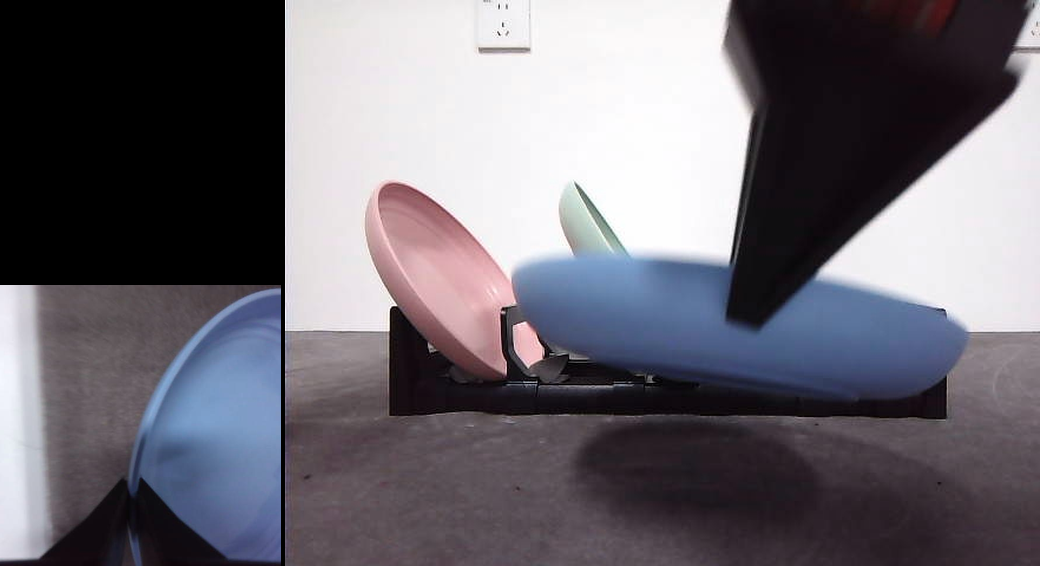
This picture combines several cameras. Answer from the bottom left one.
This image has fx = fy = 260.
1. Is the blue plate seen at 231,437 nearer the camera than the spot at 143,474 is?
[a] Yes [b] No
[b]
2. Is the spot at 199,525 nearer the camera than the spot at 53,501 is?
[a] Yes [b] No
[a]
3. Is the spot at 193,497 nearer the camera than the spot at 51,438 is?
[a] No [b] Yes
[b]
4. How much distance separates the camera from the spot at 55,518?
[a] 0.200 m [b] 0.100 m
[a]
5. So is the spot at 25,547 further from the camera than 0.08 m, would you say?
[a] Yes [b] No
[a]
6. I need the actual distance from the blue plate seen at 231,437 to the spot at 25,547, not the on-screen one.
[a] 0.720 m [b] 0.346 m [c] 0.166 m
[c]
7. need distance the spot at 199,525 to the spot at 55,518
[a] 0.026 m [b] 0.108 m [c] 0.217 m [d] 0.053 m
[b]
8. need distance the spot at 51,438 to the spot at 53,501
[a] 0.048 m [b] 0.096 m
[a]
